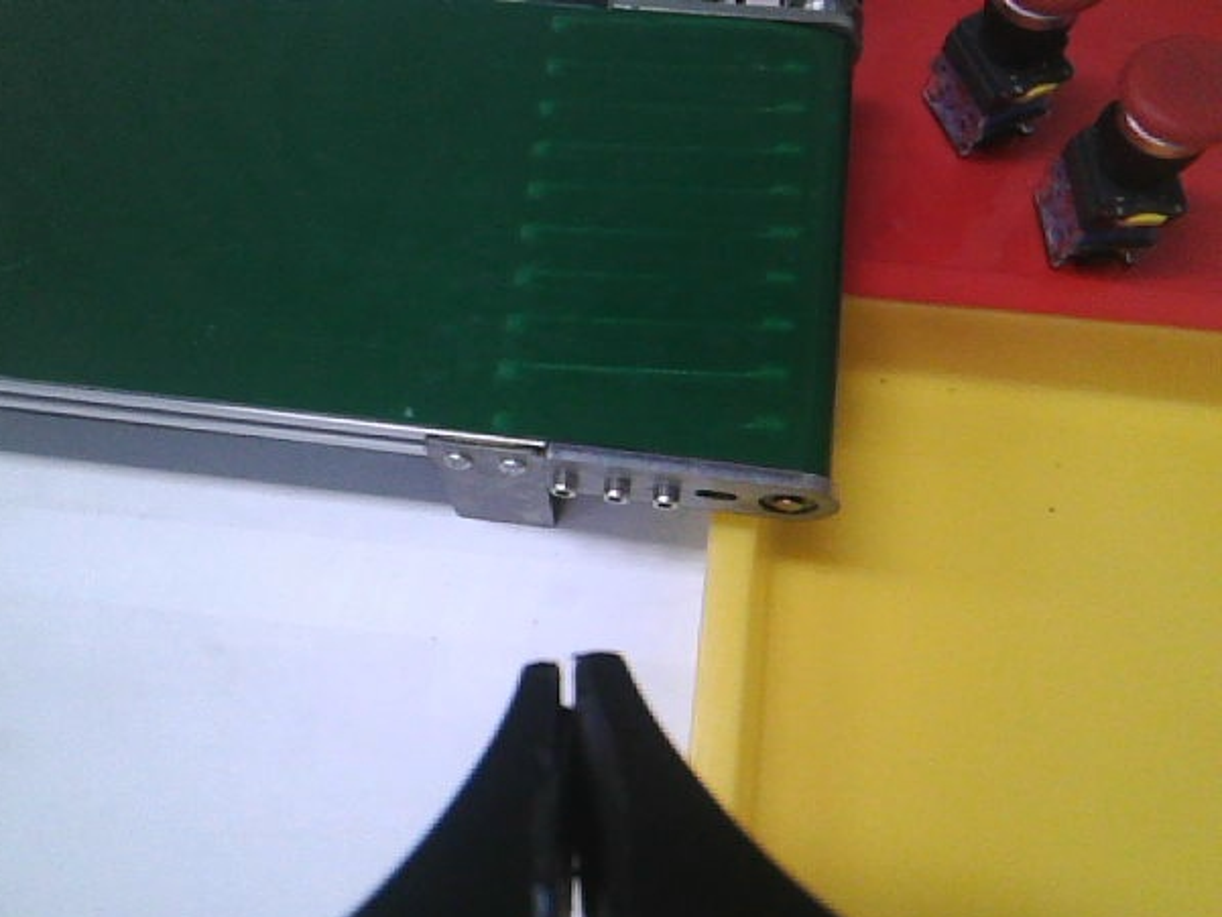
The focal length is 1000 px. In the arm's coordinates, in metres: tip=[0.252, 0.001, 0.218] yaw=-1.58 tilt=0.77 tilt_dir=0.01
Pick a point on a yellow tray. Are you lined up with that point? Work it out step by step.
Yellow tray: at (979, 692)
Going straight down, the gripper lands at: (603, 837)
Offset right in the picture ≈ 0.117 m
Offset up in the picture ≈ 0.040 m
Picture right, in the arm's axes = (cos(yaw), sin(yaw)) = (cos(-1.58), sin(-1.58)) = (-0.009, -1.000)
Picture up, in the arm's axes = (-sin(yaw), cos(yaw)) = (1.000, -0.009)
Move = offset right · picture right + offset up · picture up = 0.117 · (-0.009, -1.000) + 0.040 · (1.000, -0.009) = (0.039, -0.117) m
Goal = tip + move = (0.252, 0.001) + (0.039, -0.117) = (0.291, -0.116) m
Distance to move = √(0.039² + (-0.117)²) = 0.123 m
Lined up (within 0.02 m)? 0.123 ≥ 0.02, so no
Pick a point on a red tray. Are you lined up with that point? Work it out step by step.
Red tray: at (938, 206)
Going straight down, the gripper lands at: (603, 837)
Offset right in the picture ≈ 0.129 m
Offset up in the picture ≈ 0.215 m
Picture right, in the arm's axes = (cos(yaw), sin(yaw)) = (cos(-1.58), sin(-1.58)) = (-0.009, -1.000)
Picture up, in the arm's axes = (-sin(yaw), cos(yaw)) = (1.000, -0.009)
Move = offset right · picture right + offset up · picture up = 0.129 · (-0.009, -1.000) + 0.215 · (1.000, -0.009) = (0.214, -0.131) m
Goal = tip + move = (0.252, 0.001) + (0.214, -0.131) = (0.466, -0.130) m
Distance to move = √(0.214² + (-0.131)²) = 0.251 m
Lined up (within 0.02 m)? 0.251 ≥ 0.02, so no
